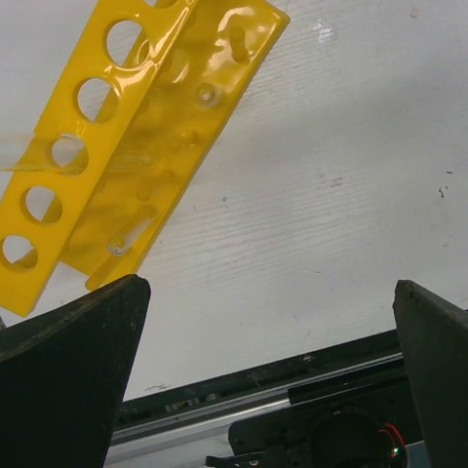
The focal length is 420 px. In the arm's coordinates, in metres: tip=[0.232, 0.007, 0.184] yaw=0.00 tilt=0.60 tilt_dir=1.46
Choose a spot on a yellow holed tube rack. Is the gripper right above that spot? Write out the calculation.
Yellow holed tube rack: at (180, 78)
Going straight down, the gripper lands at: (261, 193)
Error right in the image ≈ -0.054 m
Error up in the image ≈ 0.080 m
Image right, in the arm's axes = (cos(yaw), sin(yaw)) = (cos(0.00), sin(0.00)) = (1.000, 0.000)
Image up, in the arm's axes = (-sin(yaw), cos(yaw)) = (0.000, 1.000)
Move = error right × image right + error up × image up = -0.054 × (1.000, 0.000) + 0.080 × (0.000, 1.000) = (-0.054, 0.080) m
Target = tip + move = (0.232, 0.007) + (-0.054, 0.080) = (0.178, 0.087) m
Distance to move = √((-0.054)² + 0.080²) = 0.097 m
Lined up (within 0.02 m)? 0.097 ≥ 0.02, so no
